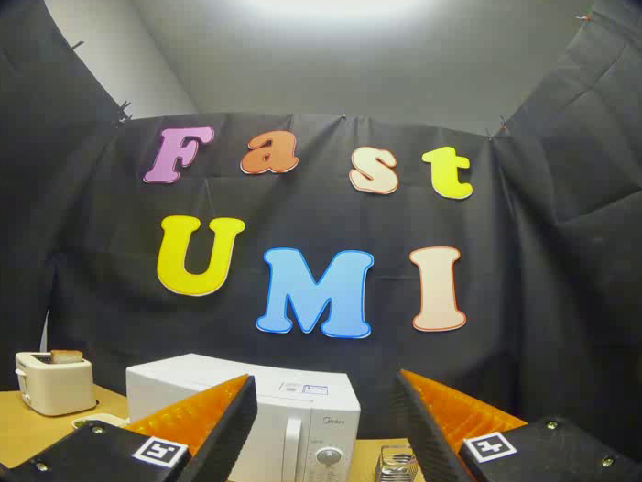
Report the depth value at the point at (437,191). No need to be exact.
Around 101 centimeters

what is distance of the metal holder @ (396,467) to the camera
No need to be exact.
Around 36 centimeters

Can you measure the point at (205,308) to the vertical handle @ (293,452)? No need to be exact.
Around 62 centimeters

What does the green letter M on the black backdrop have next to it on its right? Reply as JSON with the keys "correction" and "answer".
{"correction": "The letter M is blue, not green", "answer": "the letter I"}

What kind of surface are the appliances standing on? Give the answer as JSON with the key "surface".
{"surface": "a light wood-coloured tabletop"}

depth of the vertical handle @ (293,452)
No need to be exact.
Around 33 centimeters

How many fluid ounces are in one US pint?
16 fluid ounces

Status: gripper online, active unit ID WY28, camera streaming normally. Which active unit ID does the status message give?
The active unit ID is WY28.

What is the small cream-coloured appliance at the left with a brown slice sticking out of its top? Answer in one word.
Toaster

